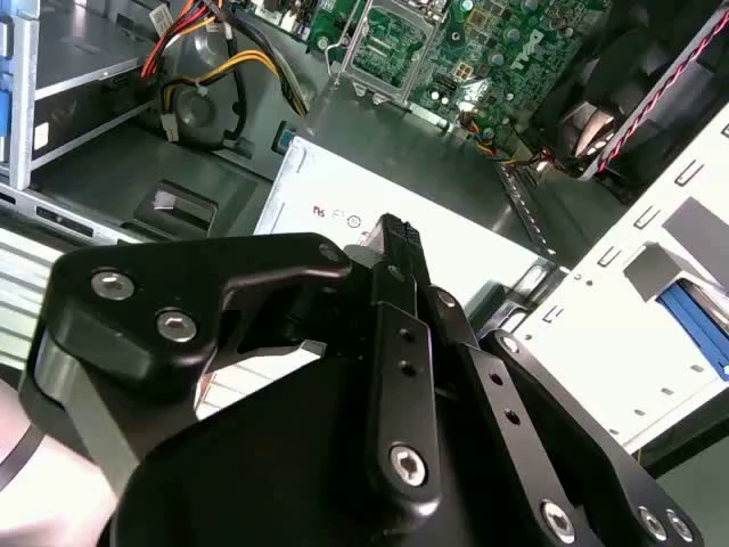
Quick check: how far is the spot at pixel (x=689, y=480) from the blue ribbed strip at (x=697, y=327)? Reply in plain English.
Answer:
Best guess: 1904mm.
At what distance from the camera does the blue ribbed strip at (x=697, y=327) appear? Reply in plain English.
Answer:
Maybe 322mm.
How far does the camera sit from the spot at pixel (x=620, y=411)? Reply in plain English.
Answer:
Roughly 500mm from the viewpoint.
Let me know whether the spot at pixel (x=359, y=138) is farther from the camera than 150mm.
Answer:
yes
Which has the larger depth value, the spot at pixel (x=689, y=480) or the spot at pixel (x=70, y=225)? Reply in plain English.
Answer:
The spot at pixel (x=689, y=480).
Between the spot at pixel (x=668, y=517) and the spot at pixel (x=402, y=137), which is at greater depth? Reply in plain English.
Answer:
The spot at pixel (x=402, y=137) is farther.
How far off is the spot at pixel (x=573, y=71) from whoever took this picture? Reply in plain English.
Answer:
Depth: 247mm.
